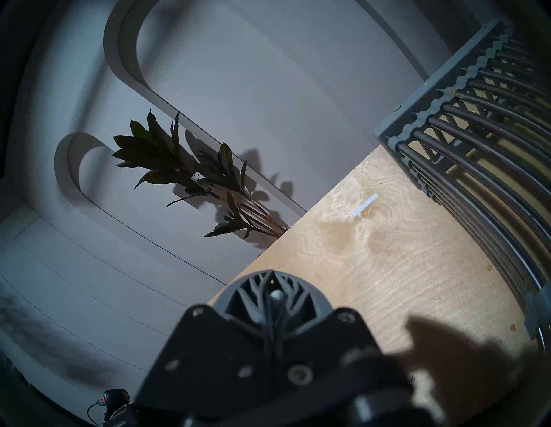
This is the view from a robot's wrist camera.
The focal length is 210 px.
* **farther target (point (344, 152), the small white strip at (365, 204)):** point (344, 152)
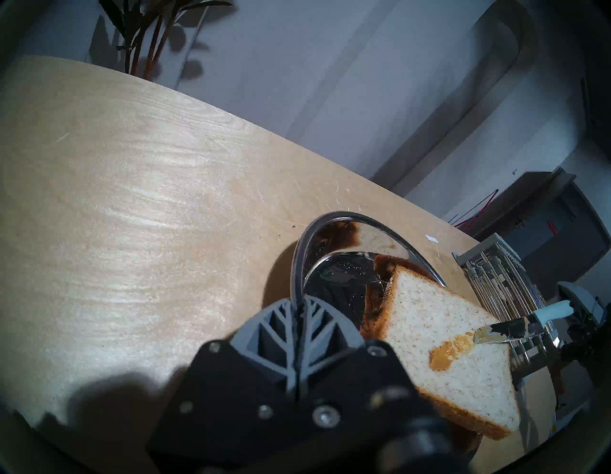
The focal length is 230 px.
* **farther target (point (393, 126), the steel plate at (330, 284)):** point (393, 126)
